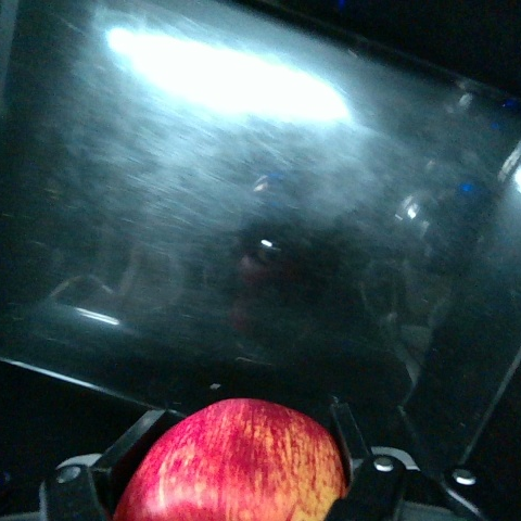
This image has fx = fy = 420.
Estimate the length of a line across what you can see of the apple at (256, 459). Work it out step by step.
True span ≈ 5.7 cm
Opposite edges: (143, 459), (341, 459)
Apparent span = 341 − 143 = 198 px
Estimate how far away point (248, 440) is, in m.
0.115
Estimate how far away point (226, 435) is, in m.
0.117
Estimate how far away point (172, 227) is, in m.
0.213
